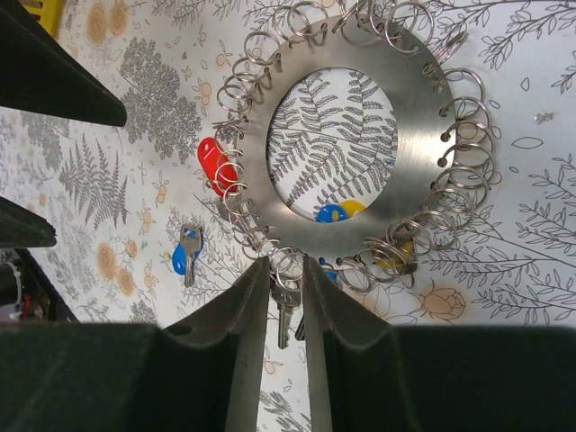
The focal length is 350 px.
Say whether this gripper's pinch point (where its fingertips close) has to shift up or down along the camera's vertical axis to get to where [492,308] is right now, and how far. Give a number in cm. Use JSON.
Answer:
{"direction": "down", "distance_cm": 2.2}

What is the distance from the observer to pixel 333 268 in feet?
0.679

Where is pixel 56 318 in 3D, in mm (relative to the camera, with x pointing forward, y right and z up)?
(485, -322, -136)

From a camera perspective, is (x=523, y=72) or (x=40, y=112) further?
(x=40, y=112)

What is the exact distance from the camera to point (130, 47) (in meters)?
0.312

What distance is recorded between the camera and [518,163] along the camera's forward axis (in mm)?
150

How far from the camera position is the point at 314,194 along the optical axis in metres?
0.213

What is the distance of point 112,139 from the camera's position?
0.345m

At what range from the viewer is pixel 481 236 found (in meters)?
0.162

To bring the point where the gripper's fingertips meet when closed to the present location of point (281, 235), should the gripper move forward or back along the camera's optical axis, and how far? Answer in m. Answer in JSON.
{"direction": "forward", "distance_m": 0.081}

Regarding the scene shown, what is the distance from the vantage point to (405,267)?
0.600 feet

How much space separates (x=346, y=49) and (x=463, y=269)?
5.10 inches

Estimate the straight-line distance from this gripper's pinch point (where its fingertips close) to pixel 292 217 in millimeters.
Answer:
77

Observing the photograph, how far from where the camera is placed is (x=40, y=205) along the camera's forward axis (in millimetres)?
477

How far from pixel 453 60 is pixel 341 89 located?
5.8 cm

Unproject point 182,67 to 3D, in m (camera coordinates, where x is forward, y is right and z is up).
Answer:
(0.273, -0.083, 0.118)

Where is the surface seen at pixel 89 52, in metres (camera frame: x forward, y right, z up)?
(0.356, -0.203, 0.171)

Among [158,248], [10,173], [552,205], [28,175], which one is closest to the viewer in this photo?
[552,205]

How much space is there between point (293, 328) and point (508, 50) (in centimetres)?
18.9

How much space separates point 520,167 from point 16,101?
25.3 cm

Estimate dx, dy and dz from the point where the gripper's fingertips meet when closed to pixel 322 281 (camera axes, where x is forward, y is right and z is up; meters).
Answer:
(-0.037, 0.012, 0.000)

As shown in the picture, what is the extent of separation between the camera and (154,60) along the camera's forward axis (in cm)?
29.3

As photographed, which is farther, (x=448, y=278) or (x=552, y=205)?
(x=448, y=278)

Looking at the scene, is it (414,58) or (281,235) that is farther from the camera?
(281,235)

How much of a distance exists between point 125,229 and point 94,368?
34.8 centimetres

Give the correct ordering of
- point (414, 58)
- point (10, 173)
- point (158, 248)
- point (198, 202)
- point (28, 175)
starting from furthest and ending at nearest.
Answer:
point (10, 173) → point (28, 175) → point (158, 248) → point (198, 202) → point (414, 58)

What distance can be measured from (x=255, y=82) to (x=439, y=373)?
0.226 meters
